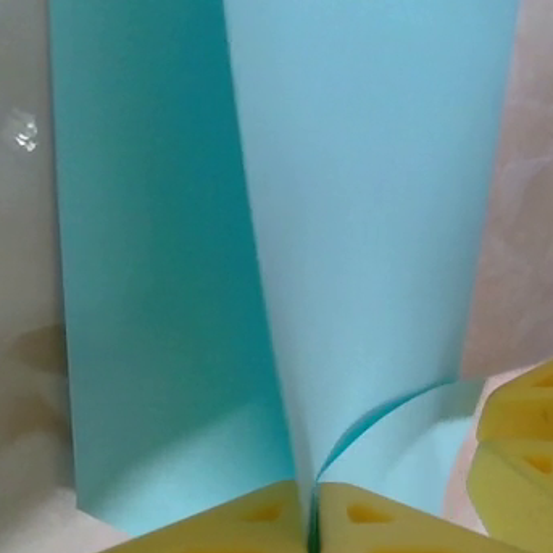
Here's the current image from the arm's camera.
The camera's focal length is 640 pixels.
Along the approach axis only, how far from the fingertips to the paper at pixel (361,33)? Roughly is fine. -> The paper at pixel (361,33): 44 millimetres.
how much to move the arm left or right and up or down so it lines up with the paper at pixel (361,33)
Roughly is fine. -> The move is 7 millimetres to the right and 62 millimetres up.
